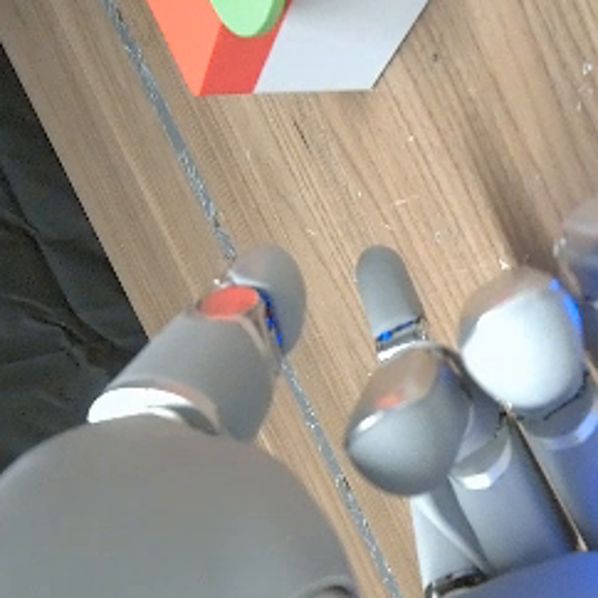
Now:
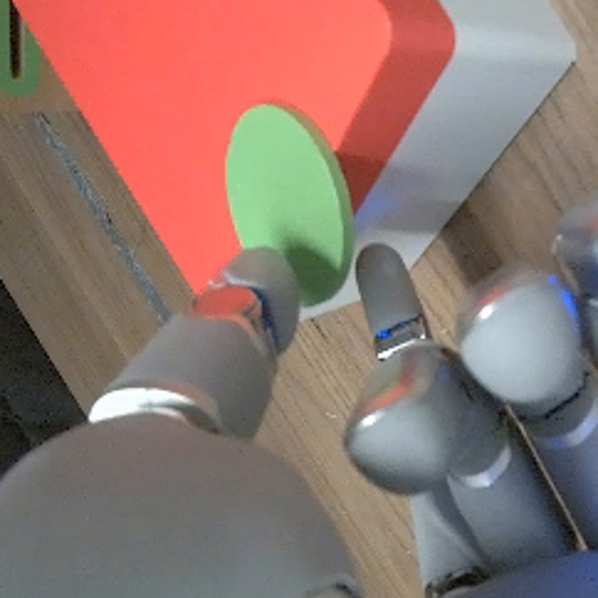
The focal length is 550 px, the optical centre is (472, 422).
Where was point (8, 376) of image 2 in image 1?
[26, 188]
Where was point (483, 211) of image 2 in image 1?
[456, 12]
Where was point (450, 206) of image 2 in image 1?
out of view
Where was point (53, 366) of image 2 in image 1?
[72, 188]
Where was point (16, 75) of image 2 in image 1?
out of view
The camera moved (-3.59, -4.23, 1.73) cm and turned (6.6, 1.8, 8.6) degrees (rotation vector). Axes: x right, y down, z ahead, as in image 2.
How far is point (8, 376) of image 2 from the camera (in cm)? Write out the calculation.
Match in image 1: (26, 188)
Lens distortion: small, but non-square pixels can throw off triangulation
Depth by eye ≈ 55.9 cm
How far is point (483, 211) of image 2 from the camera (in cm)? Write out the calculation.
Match in image 1: (456, 12)
Lens distortion: small, but non-square pixels can throw off triangulation
Depth by eye ≈ 20.3 cm
